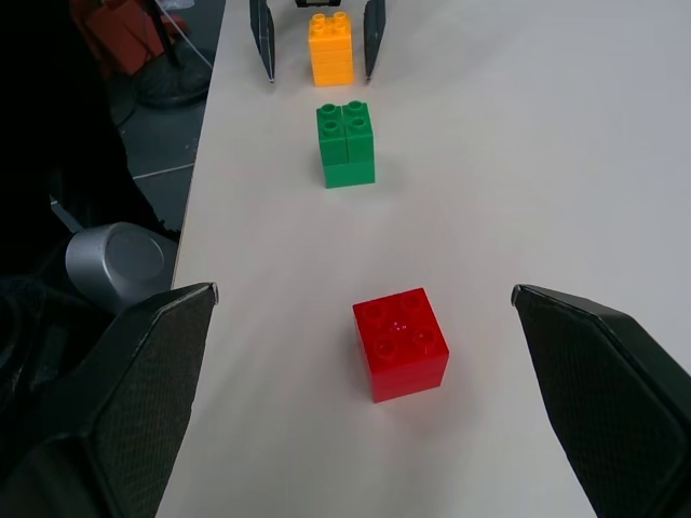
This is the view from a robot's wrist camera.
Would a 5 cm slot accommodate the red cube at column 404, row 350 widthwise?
Yes

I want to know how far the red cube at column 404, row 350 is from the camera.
About 6.2 in

